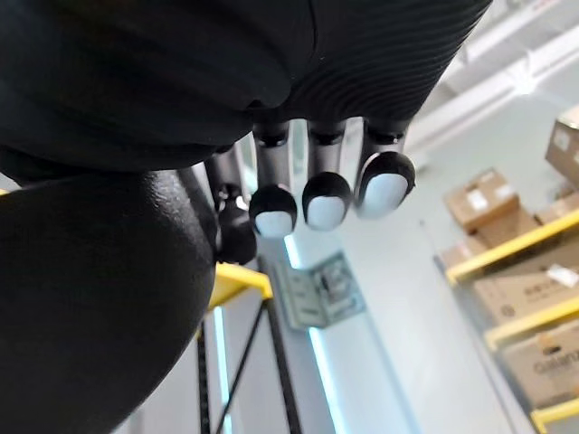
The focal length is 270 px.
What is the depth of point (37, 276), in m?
0.070
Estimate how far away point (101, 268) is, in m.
0.075
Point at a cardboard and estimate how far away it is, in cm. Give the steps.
Position in the image: (487, 198)
Endpoints: (470, 181), (493, 219)
Apparent size = √((493 - 470)² + (219 - 181)²) = 44 px
Real size ≈ 20.4 cm
Distance = focal length · real size / apparent size = 270 · 20.4 / 44 = 125.2 cm
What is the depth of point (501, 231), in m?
1.254
